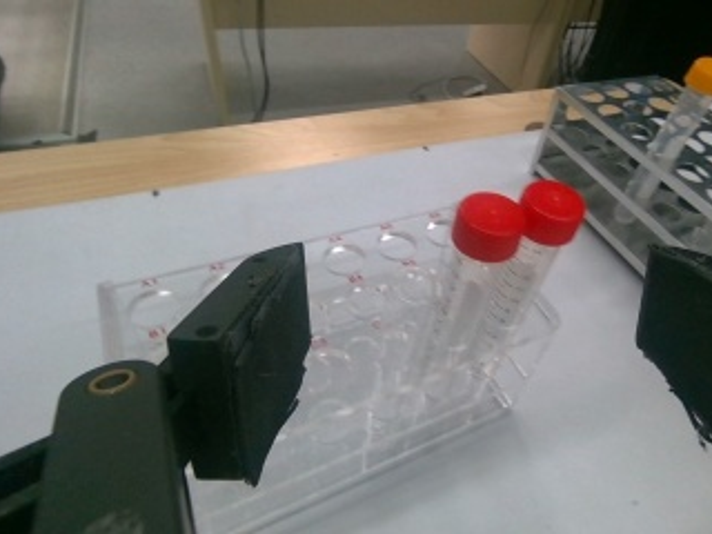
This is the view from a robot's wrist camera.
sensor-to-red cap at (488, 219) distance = 13.9 centimetres
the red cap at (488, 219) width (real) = 1.8 centimetres
